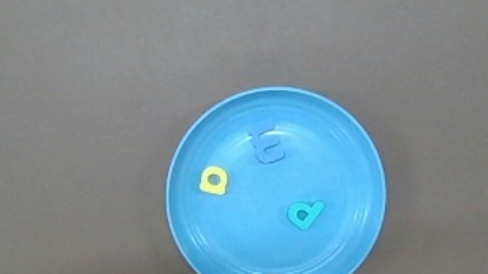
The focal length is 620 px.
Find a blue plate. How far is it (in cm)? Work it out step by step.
Pixel: (274, 198)
Edge pixels: (167, 195), (385, 195)
Size in the image = 385 - 167 = 218 px
Actual size: about 19.7 cm
Distance = focal length * actual size / size in the image = 620 * 19.7 / 218 = 56.0 cm
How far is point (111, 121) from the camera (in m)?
0.565
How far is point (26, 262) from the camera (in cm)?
58.8
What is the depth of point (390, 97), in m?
0.560
